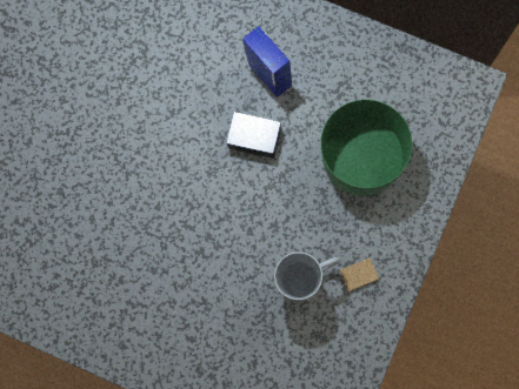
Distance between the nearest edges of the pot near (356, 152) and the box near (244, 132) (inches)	3.2
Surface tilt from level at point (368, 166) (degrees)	0
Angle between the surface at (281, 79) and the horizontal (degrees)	90
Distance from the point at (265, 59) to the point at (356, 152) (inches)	9.3
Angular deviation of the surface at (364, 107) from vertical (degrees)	3
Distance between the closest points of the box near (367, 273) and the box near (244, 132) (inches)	9.5
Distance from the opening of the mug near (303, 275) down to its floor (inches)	3.5
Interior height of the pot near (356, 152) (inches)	3.2
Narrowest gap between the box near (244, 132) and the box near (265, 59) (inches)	2.2
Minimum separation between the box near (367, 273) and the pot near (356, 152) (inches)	4.5
